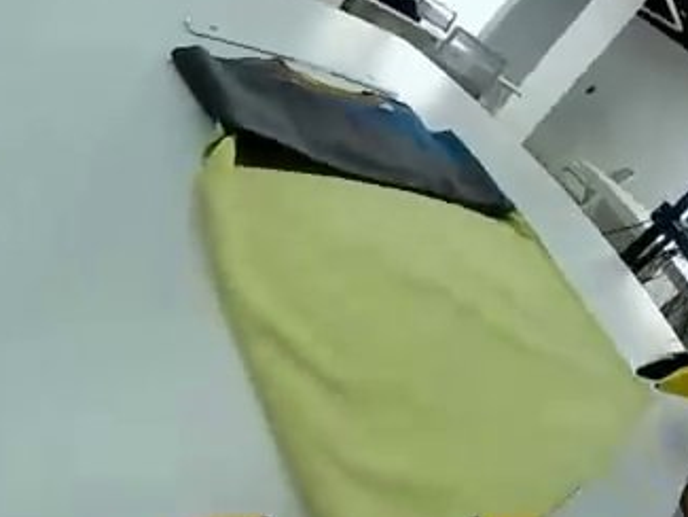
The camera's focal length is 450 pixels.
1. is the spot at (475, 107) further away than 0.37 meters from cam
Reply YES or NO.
YES
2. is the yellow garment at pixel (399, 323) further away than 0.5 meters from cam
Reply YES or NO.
NO
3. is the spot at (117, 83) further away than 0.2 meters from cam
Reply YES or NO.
YES
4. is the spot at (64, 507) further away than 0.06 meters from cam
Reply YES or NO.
YES
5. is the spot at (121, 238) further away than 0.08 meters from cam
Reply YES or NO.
YES
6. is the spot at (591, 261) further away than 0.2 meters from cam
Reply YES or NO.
YES
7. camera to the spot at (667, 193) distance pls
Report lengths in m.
3.695 meters
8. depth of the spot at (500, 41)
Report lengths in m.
3.917 meters
